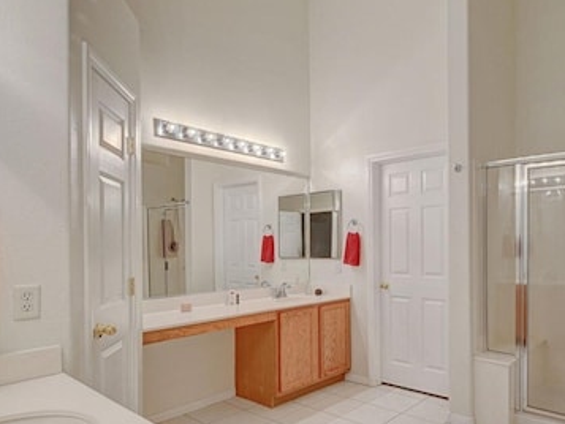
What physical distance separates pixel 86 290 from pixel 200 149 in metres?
1.69

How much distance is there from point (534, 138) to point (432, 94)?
3.11 feet

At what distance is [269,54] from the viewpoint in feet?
12.9

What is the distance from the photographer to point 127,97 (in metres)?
2.44

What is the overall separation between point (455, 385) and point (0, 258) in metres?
2.68

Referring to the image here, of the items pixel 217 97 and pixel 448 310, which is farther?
pixel 217 97

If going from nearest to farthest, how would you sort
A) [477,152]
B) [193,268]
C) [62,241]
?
[62,241]
[477,152]
[193,268]

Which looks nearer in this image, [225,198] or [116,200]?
[116,200]

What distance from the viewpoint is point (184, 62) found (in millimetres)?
3290

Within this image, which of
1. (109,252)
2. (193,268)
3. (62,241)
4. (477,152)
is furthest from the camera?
(193,268)

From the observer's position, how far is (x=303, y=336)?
3.37 m

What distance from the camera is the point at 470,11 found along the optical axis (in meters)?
2.76

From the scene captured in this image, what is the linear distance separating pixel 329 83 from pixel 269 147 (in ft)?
3.02

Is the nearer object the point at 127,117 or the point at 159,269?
the point at 127,117

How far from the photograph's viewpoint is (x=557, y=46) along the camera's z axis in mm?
3146

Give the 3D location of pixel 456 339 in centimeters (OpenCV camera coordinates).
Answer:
(125, 91, 272)

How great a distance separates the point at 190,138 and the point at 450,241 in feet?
6.75

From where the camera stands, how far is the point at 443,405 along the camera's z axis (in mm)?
3005

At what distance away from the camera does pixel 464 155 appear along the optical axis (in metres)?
2.72

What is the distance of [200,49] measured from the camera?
3392 millimetres

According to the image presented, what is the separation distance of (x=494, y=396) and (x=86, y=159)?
2.75 metres

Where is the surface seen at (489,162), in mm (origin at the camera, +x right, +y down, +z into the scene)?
(1552, -370, 2879)

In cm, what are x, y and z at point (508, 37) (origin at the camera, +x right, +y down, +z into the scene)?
(192, -147, 331)
